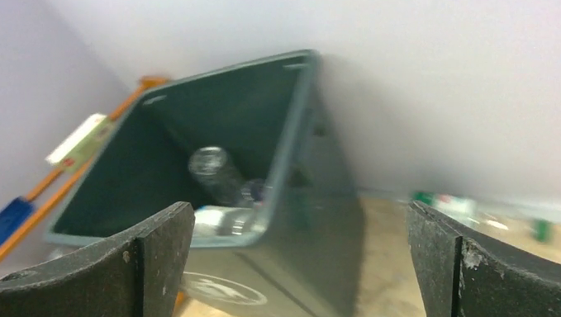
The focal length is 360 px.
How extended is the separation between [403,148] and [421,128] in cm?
5.6

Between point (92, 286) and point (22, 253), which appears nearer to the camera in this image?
point (92, 286)

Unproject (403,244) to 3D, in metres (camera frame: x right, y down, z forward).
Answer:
(0.208, 0.146, 0.586)

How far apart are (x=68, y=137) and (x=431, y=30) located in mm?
675

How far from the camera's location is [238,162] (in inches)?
25.23

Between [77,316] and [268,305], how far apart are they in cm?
44.1

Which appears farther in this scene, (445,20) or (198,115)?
(198,115)

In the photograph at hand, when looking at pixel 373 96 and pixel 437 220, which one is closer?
pixel 437 220

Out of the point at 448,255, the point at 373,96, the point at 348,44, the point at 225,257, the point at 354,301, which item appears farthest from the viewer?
the point at 354,301

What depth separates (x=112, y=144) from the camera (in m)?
0.53

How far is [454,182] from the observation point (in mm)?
564

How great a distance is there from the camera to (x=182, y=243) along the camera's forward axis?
137 mm

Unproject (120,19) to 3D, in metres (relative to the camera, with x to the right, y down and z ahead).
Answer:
(-0.269, -0.234, 0.622)

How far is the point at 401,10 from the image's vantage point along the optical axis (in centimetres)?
38.0

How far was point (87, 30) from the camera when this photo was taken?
69.5cm

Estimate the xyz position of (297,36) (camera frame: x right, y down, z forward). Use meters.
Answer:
(0.022, -0.158, 0.469)

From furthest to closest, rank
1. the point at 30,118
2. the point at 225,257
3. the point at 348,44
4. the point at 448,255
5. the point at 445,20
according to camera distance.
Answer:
the point at 30,118 > the point at 348,44 > the point at 445,20 > the point at 225,257 > the point at 448,255

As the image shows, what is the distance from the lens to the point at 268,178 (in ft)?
2.14

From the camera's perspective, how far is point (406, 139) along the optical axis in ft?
1.75

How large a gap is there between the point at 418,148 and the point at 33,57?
686mm

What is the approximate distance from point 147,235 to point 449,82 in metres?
0.42

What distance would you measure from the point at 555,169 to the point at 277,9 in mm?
428

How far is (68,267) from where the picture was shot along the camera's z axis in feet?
0.27
